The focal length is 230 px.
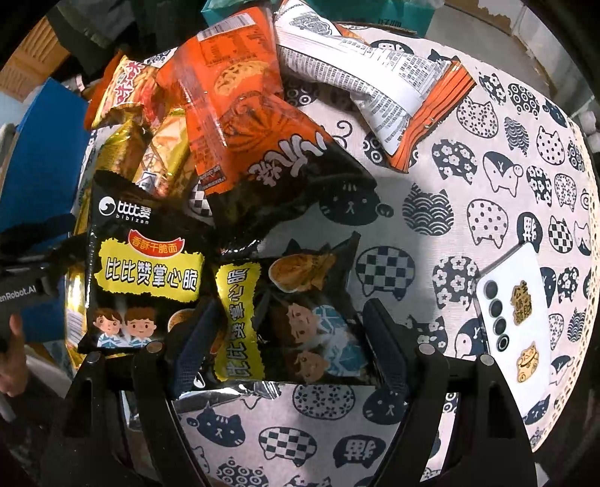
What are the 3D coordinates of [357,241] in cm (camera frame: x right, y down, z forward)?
(4.2, -0.1, 14.2)

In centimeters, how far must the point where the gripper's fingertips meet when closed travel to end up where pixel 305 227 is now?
5.1

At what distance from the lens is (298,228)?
0.492 ft

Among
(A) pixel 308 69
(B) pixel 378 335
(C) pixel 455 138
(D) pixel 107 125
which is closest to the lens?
(B) pixel 378 335

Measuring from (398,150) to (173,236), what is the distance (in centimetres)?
14.2

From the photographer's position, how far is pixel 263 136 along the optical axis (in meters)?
0.092

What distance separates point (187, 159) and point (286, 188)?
0.262 feet

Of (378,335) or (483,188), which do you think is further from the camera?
(483,188)

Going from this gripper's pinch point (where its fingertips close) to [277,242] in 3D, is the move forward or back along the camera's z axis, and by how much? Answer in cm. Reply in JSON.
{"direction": "forward", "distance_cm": 2.2}

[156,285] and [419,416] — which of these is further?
[156,285]

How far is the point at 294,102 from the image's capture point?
15.5 centimetres

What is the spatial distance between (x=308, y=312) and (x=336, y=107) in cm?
14.4

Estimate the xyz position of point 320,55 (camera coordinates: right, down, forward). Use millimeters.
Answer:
(16, -104, 97)

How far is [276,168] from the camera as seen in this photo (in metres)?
0.100

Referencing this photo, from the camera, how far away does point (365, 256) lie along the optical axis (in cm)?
14.1

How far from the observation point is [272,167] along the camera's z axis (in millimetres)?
99

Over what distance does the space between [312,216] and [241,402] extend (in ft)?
0.461

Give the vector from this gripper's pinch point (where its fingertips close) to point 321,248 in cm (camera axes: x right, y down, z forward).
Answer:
(1.9, -3.3, 1.7)

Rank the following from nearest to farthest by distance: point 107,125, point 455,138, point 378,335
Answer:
point 378,335 < point 455,138 < point 107,125

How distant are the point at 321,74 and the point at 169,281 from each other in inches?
5.74

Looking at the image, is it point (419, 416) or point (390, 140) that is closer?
point (419, 416)

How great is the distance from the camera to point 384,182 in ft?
0.467

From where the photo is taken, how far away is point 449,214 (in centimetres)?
13.2

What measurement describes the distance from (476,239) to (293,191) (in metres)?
0.133

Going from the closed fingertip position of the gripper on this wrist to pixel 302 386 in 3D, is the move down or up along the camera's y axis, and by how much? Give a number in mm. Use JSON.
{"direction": "down", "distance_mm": 60}

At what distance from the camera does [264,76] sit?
82 millimetres

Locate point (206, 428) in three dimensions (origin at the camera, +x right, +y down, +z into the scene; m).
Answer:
(-0.065, 0.144, 0.127)
